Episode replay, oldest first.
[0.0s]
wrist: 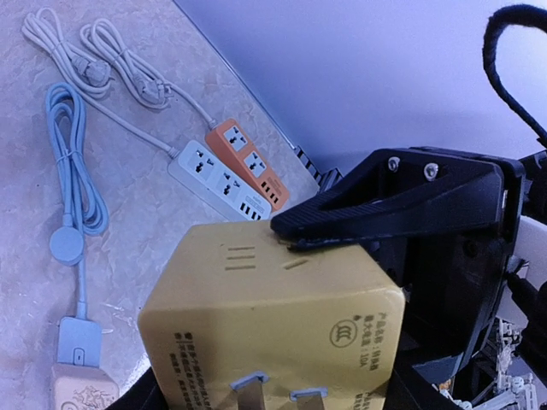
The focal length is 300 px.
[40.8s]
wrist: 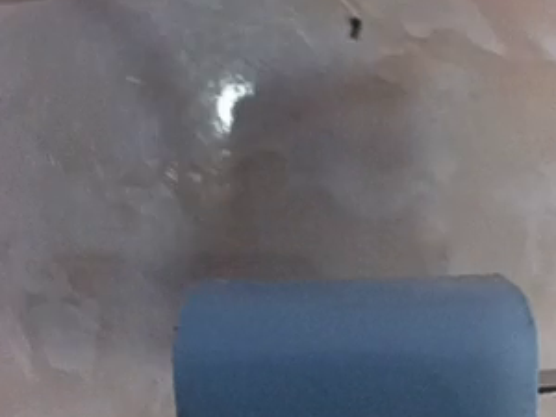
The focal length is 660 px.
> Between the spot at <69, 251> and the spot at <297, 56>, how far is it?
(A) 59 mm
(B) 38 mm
A
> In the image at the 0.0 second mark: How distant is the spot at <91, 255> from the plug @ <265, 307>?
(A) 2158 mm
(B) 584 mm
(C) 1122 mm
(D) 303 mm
D
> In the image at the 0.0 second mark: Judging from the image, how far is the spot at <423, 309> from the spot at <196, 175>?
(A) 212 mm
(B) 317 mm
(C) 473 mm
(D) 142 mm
B
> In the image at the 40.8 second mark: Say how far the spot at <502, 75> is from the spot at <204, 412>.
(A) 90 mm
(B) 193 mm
A
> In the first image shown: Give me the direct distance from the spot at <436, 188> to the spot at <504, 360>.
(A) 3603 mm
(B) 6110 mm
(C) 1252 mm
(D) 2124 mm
A
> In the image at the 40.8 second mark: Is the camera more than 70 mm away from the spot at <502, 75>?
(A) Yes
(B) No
A
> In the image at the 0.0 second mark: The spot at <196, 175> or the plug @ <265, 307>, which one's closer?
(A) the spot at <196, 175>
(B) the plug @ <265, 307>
B
